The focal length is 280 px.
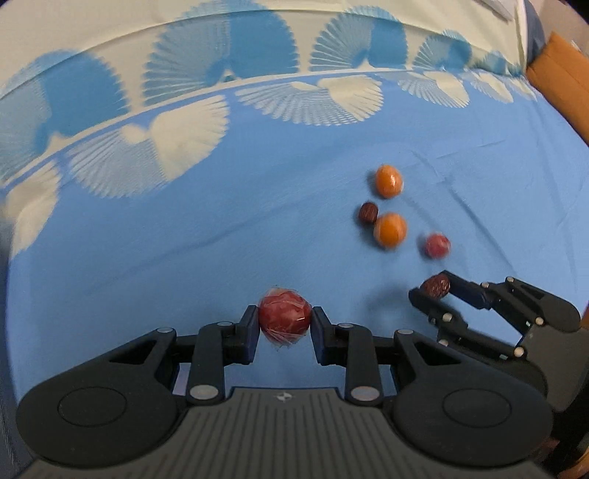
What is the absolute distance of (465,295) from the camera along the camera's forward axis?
200 millimetres

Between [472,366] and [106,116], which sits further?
[106,116]

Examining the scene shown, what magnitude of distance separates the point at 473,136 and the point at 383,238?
1.167 feet

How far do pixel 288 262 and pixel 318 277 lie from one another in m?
0.03

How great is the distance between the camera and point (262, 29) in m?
0.35

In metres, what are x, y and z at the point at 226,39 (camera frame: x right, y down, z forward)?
(-0.097, -0.328, 0.340)

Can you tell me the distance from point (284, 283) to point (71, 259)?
0.28 m

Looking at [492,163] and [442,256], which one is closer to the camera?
[442,256]

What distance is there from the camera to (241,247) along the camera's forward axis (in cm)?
29.0

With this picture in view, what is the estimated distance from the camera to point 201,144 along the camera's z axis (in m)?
0.36

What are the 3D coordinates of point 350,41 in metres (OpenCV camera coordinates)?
(0.126, -0.406, 0.424)

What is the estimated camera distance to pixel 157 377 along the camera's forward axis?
0.212 ft

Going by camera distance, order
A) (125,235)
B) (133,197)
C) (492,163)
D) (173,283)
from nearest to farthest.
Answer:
1. (173,283)
2. (125,235)
3. (133,197)
4. (492,163)

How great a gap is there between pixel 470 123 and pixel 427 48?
254 mm

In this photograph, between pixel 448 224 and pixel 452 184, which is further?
pixel 452 184

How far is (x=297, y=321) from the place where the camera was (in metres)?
0.13

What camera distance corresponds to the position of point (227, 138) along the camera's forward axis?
365 millimetres

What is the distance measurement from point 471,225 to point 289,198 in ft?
0.81

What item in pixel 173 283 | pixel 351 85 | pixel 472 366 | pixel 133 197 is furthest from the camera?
pixel 351 85

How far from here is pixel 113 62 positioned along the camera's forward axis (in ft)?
0.90

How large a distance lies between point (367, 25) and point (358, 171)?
35.8 cm

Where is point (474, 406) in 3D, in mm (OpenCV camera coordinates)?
(45, 39, 46)

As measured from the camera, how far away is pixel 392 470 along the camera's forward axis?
35mm
